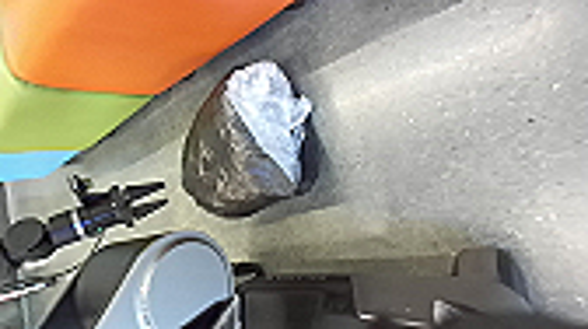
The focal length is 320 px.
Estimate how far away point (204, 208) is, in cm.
74.7
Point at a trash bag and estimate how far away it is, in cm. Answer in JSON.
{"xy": [246, 138], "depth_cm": 60.6}
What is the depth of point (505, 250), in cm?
52.0
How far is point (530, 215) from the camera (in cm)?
49.7
